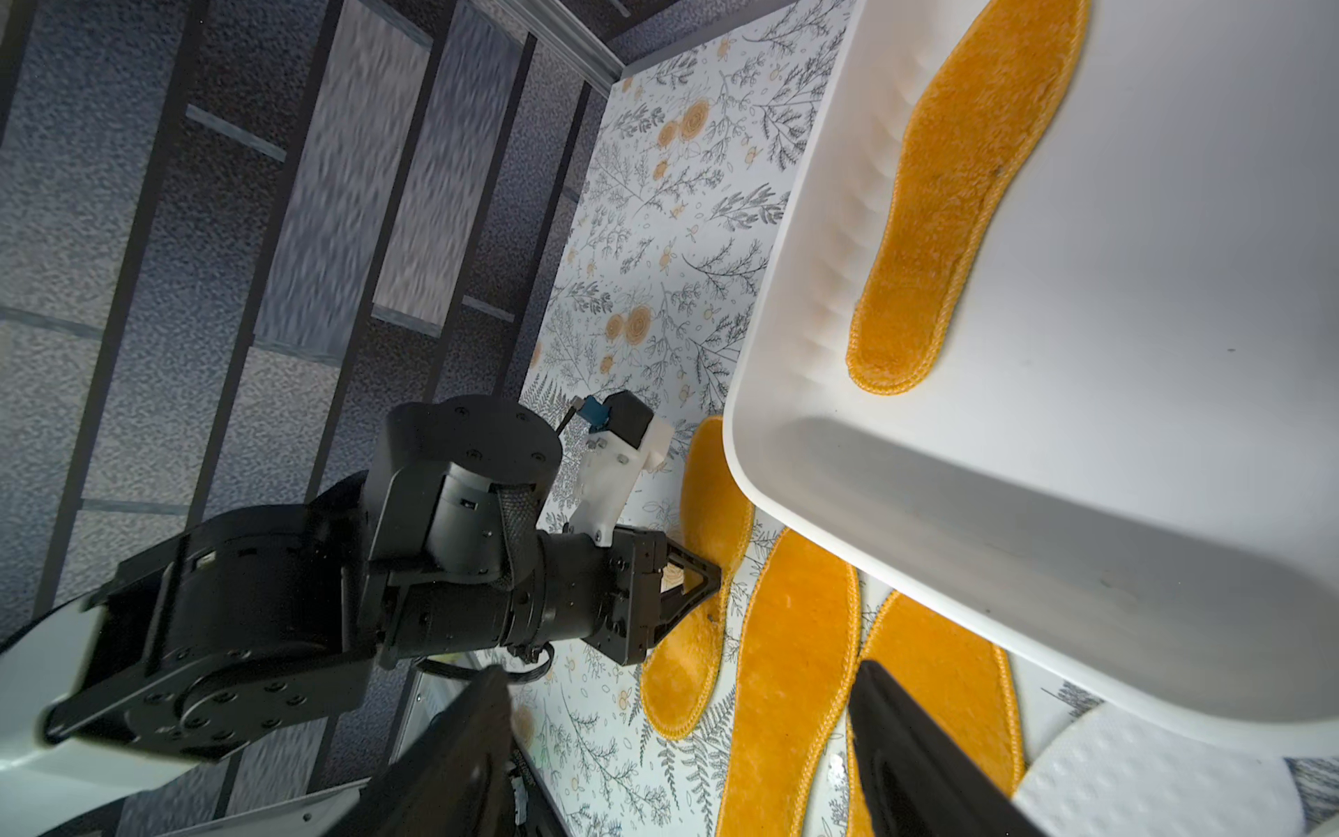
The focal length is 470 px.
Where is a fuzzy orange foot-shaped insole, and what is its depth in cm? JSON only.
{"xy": [992, 97], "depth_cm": 26.6}
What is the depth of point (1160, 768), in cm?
18.0
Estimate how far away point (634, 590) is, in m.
0.262
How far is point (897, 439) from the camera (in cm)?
27.4
